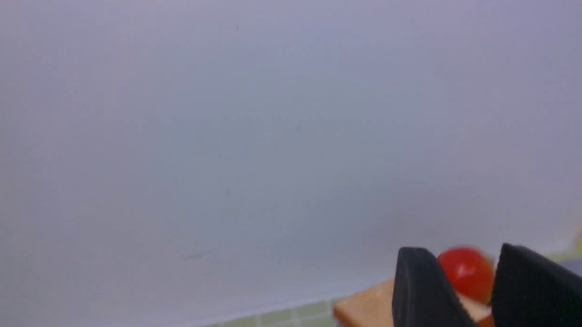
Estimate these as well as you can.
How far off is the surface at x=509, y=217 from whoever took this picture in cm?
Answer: Looks like 65.1 centimetres.
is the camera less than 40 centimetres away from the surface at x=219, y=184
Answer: no
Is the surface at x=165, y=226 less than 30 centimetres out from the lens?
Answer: no
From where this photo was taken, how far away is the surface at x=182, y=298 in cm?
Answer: Maybe 57.8 centimetres.
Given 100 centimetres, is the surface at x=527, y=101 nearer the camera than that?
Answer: yes
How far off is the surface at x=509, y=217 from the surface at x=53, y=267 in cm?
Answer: I'd say 64.0 centimetres.
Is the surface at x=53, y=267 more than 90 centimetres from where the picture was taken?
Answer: no
